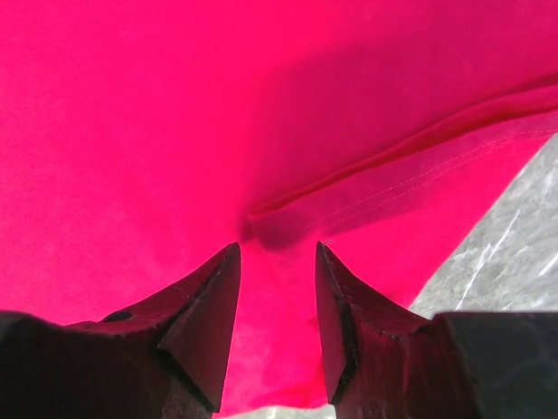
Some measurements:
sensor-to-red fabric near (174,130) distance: 13.3 centimeters
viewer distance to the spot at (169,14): 11.3 centimeters
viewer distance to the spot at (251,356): 20.6 centimeters
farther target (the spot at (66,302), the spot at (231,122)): the spot at (66,302)
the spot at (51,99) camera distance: 12.2 centimeters
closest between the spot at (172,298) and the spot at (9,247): the spot at (172,298)
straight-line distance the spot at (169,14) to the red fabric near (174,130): 3.9 centimeters
